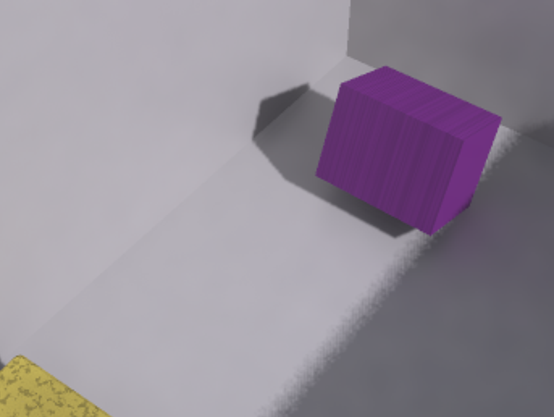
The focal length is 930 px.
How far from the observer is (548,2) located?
54.8cm

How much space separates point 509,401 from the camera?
0.485 meters

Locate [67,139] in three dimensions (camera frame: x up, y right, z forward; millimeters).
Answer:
(34, -104, 458)

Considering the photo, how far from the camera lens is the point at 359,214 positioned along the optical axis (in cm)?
57.3

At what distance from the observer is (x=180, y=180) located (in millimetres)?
565

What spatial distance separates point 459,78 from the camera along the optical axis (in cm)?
62.6

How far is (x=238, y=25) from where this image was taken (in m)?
0.539

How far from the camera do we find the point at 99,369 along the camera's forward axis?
1.628ft

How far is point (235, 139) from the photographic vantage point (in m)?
0.598

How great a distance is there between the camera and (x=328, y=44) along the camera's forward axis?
0.646 meters
